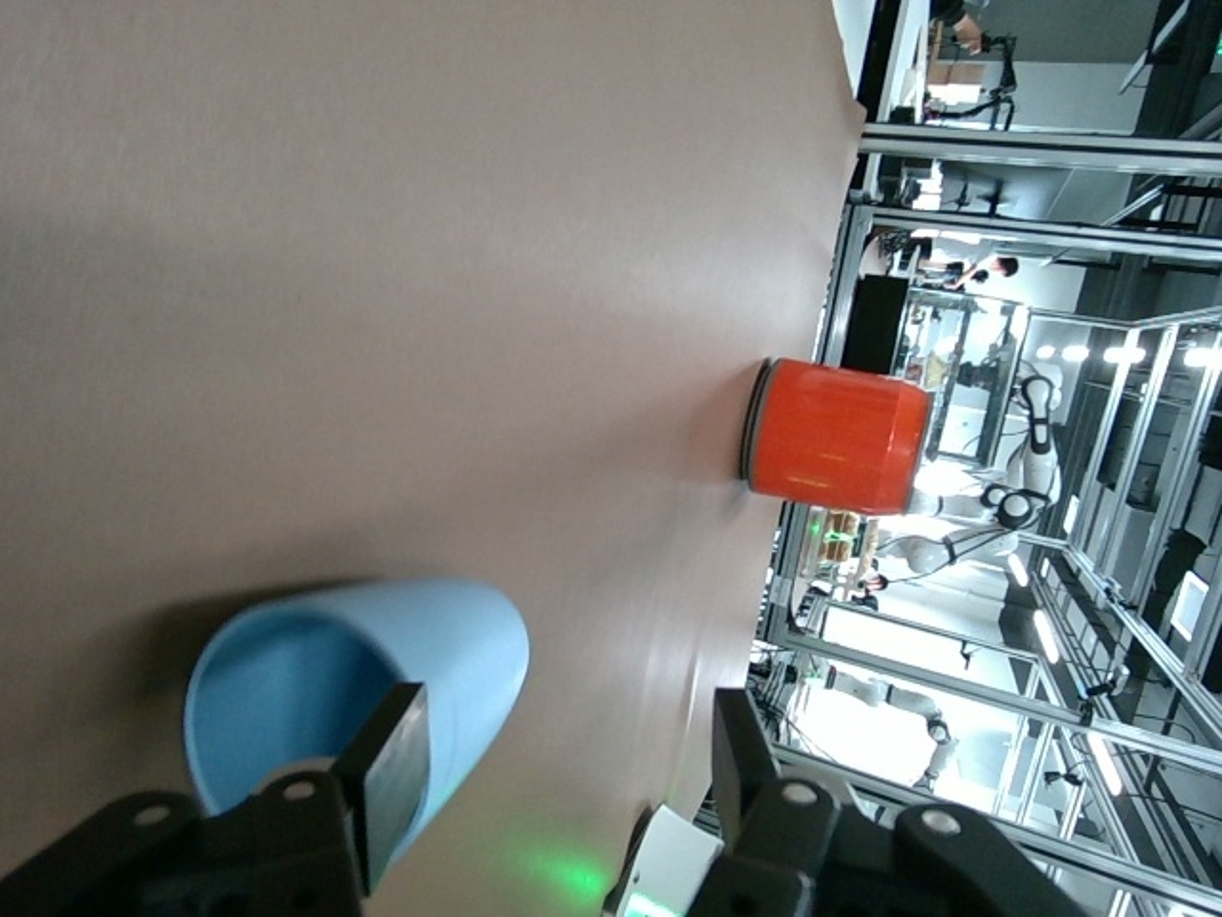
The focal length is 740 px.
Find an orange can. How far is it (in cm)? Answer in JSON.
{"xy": [833, 438], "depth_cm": 89.4}
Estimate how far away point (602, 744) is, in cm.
63.1
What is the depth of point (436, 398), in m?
0.299
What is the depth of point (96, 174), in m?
0.161
